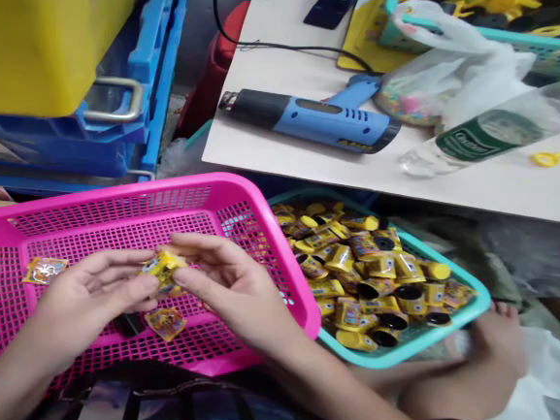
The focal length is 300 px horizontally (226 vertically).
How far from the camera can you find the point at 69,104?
0.168 m

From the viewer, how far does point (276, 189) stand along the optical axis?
67.8 centimetres

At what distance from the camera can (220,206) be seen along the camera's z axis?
17.07 inches

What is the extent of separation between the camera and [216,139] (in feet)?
1.603

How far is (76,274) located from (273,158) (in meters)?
0.386

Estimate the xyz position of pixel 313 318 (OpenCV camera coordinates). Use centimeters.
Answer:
(2.9, 15.1, 37.6)

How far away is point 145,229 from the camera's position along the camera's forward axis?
400 mm

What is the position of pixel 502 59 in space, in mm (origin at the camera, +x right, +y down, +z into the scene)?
(274, -272, 564)

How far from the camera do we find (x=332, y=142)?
51.7cm

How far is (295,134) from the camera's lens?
0.516 meters

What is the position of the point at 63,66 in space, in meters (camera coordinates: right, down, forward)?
(-0.122, -0.116, 0.146)

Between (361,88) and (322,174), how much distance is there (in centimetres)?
19.5

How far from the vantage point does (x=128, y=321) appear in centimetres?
35.0

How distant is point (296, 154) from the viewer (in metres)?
0.529
